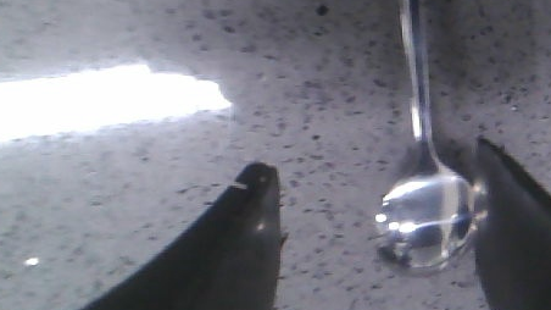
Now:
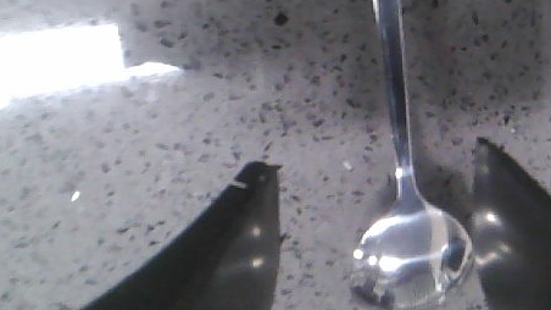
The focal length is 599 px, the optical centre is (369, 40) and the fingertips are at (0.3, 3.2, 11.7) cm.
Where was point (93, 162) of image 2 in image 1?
[162, 131]
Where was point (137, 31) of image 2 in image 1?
[205, 18]
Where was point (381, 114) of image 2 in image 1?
[402, 92]
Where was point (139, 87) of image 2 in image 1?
[204, 67]
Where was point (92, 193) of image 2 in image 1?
[159, 157]
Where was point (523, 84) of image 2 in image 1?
[522, 69]
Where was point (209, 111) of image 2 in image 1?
[260, 87]
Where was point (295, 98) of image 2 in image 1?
[332, 77]
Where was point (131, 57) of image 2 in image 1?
[199, 41]
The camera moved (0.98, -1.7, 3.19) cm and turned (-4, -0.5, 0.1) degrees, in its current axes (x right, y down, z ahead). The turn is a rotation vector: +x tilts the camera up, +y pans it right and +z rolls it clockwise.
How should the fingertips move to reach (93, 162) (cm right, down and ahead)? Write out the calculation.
In image 1: (162, 131)
Lens distortion: small
With the camera's turn undone = (162, 131) rotated by (4, 0.5, -0.1) degrees = (170, 89)
Parallax in x = 170 − 93 = 77 px
Pixels from centre = 170 − 369 = -199 px
Depth = (focal length × move right − pixels from centre × move ahead) ÷ parallax = (599 × 0.98 − (-199) × 3.19) ÷ 77 = (587.02 − (-634.81)) ÷ 77 = 1221.83 ÷ 77 = 15.9 cm
Right of the camera = (x − centre x) × depth ÷ focal length = (93 − 369) × 15.9 ÷ 599 = -7.3 cm
Down from the camera = (y − centre y) × depth ÷ focal length = (162 − 40) × 15.9 ÷ 599 = 3.2 cm
Offset = (right, down, depth) − fingertips = (-7.3, 3.2, 15.9) − (0.3, 3.2, 11.7) = (-7.6, 0.0, 4.2) cm
Would closing now pinch that exact spot? no
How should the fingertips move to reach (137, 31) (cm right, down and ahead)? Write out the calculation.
In image 1: (205, 18)
Lens distortion: small
With the camera's turn undone = (205, 18) rotated by (4, 0.5, -0.1) degrees = (210, -24)
Parallax in x = 210 − 137 = 73 px
Pixels from centre = 210 − 369 = -159 px
Depth = (focal length × move right − pixels from centre × move ahead) ÷ parallax = (599 × 0.98 − (-159) × 3.19) ÷ 73 = (587.02 − (-507.21)) ÷ 73 = 1094.23 ÷ 73 = 15.0 cm
Right of the camera = (x − centre x) × depth ÷ focal length = (137 − 369) × 15.0 ÷ 599 = -5.8 cm
Down from the camera = (y − centre y) × depth ÷ focal length = (31 − 40) × 15.0 ÷ 599 = -0.2 cm
Offset = (right, down, depth) − fingertips = (-5.8, -0.2, 15.0) − (0.3, 3.2, 11.7) = (-6.1, -3.4, 3.3) cm
Would closing now pinch that exact spot? no
